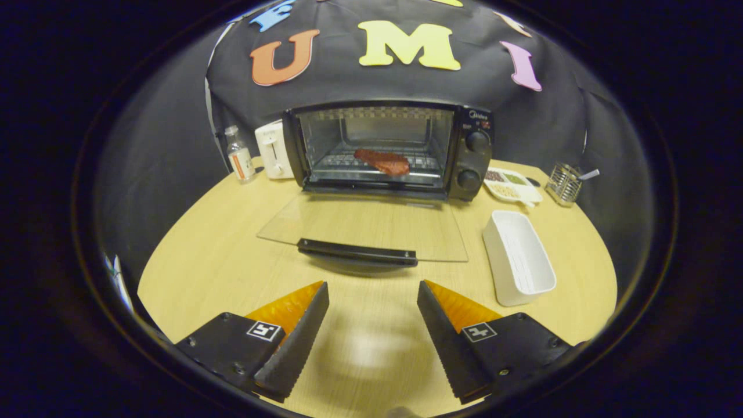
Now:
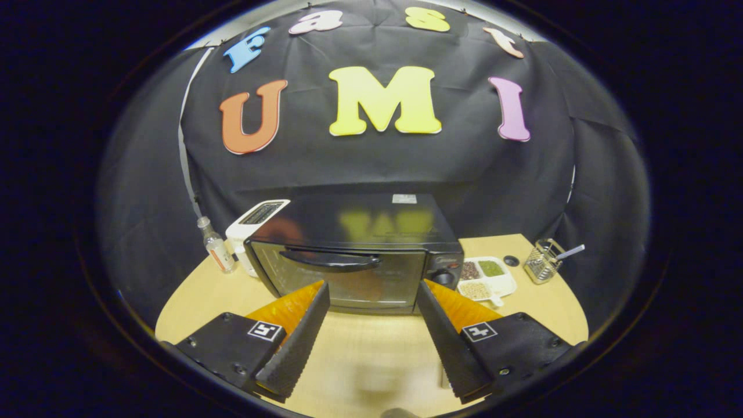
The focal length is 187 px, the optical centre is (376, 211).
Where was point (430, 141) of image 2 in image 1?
[451, 76]
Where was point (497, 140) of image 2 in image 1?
[511, 84]
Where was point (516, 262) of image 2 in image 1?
[538, 184]
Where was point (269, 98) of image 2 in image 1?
[302, 42]
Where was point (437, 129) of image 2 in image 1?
[457, 67]
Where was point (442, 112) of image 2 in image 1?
[460, 57]
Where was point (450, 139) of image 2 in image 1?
[469, 76]
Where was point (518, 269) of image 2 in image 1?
[540, 189]
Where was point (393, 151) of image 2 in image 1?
[418, 80]
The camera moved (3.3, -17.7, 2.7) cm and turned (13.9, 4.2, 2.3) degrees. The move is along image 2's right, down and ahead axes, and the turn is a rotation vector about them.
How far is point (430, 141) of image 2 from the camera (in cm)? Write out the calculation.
In image 1: (451, 76)
Lens distortion: too large to triangulate
Depth ≈ 53.2 cm
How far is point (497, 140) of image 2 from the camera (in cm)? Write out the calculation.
In image 1: (511, 84)
Lens distortion: too large to triangulate
Depth ≈ 50.3 cm
